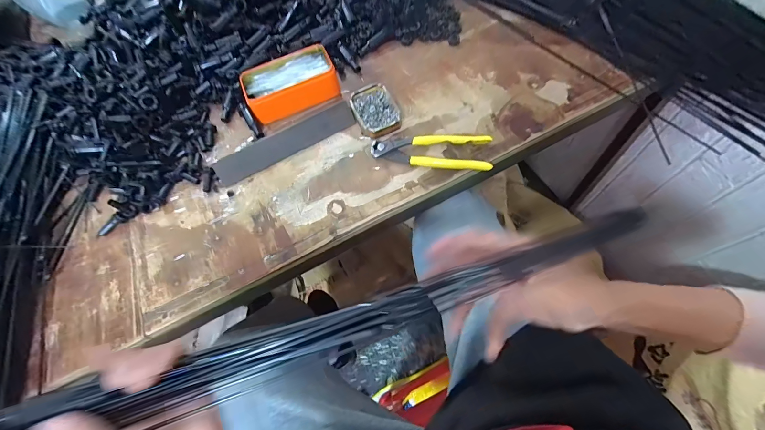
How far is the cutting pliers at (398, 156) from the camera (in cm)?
45.7
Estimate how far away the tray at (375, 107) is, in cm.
49.2
